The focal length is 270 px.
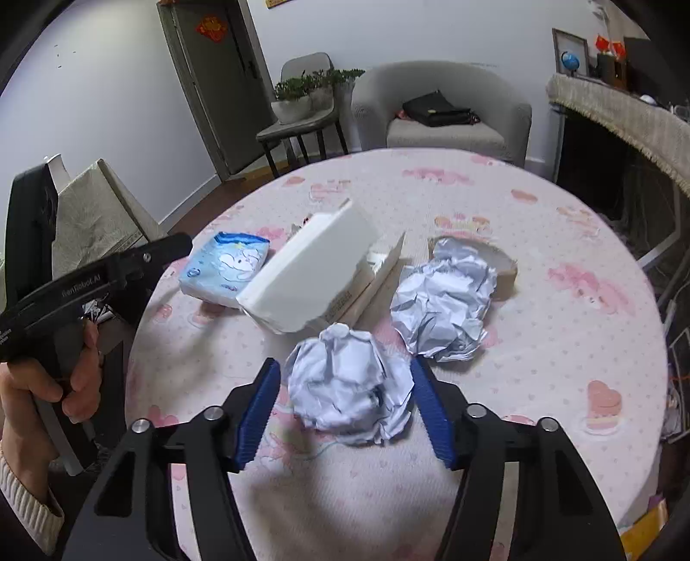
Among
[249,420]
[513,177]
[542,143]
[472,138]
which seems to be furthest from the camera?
[542,143]

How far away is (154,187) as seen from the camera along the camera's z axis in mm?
1526

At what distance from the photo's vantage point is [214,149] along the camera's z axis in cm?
193.4

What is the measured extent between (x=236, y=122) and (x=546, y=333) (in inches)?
108.19

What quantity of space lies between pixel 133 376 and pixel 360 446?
0.635 ft

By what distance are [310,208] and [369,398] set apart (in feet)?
0.719

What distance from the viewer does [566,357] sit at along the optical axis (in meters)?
0.108

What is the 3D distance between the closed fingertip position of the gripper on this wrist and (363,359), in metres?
0.029

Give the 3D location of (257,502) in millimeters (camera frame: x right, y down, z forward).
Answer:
(-43, 105, 95)

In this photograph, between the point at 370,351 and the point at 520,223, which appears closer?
the point at 370,351

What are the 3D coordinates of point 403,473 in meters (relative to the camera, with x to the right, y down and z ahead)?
(0.027, 0.082, 0.097)

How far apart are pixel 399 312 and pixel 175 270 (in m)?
0.251

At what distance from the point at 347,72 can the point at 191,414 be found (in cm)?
152.6

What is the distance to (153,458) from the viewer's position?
50 mm

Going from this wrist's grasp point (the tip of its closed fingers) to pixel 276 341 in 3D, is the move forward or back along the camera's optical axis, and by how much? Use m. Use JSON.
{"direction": "forward", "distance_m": 0.033}

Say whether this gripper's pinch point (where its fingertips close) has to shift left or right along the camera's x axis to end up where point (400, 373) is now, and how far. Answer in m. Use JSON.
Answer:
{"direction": "right", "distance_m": 0.023}

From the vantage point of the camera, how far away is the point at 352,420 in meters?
0.093

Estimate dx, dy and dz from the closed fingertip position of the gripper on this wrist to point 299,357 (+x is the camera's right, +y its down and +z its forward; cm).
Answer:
(-2.0, -0.9, -2.2)

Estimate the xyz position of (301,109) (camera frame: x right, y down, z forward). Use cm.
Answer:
(-22.5, -96.0, 114.7)

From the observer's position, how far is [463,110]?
87.5cm

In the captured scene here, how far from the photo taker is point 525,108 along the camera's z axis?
1.964ft

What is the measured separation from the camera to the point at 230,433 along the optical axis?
0.217 ft

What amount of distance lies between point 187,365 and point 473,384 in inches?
7.26

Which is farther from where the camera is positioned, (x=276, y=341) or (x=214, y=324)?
(x=214, y=324)

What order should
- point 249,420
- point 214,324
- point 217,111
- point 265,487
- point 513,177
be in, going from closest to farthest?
point 249,420 → point 265,487 → point 214,324 → point 513,177 → point 217,111

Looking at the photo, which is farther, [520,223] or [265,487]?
[520,223]

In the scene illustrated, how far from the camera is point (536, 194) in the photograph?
21.5cm
